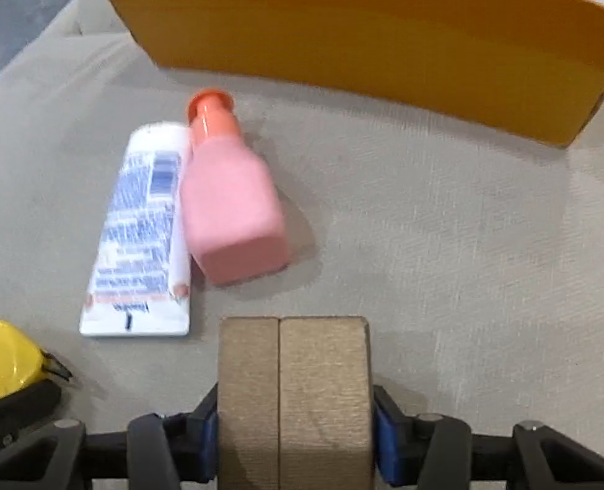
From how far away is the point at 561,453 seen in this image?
73 millimetres

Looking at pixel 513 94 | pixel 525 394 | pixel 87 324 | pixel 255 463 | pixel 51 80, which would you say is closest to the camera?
pixel 255 463

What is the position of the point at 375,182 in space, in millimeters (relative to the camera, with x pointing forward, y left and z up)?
(241, -38, 33)

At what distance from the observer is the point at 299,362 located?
4.70 inches

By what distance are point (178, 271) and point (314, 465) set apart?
0.123 meters

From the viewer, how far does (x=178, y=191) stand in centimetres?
22.0

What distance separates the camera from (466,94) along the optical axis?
243 mm

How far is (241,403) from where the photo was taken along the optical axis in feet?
0.377

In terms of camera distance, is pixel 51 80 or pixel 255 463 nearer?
pixel 255 463

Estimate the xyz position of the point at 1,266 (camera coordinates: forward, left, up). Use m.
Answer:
(0.236, 0.180, -0.010)

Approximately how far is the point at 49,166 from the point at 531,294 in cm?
29.8

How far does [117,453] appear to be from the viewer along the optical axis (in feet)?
0.267

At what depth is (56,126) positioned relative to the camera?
0.980 ft

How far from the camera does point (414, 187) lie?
23.8 centimetres

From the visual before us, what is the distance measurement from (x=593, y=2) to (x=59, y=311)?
0.293 meters

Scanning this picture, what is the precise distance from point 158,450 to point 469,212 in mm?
196

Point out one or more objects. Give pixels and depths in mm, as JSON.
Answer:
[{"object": "beige sofa", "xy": [494, 252], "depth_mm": 215}]

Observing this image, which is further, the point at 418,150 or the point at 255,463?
the point at 418,150
